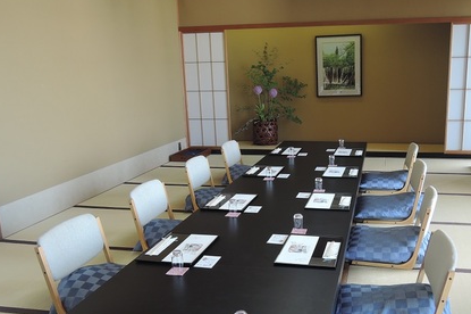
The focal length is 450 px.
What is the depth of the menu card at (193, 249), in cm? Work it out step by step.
Edge pixels: (161, 260), (217, 236)
Actual size ~ 33.2 cm
Apparent size = sqrt((217 - 161)**2 + (260 - 236)**2) = 61 px
Distance = focal length * actual size / apparent size = 450 * 33.2 / 61 = 244.9 cm
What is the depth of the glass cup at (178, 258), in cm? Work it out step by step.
Edge pixels: (177, 248), (177, 267)
Actual size ~ 9.6 cm
Apparent size = 267 - 248 = 19 px
Distance = focal length * actual size / apparent size = 450 * 9.6 / 19 = 227.4 cm
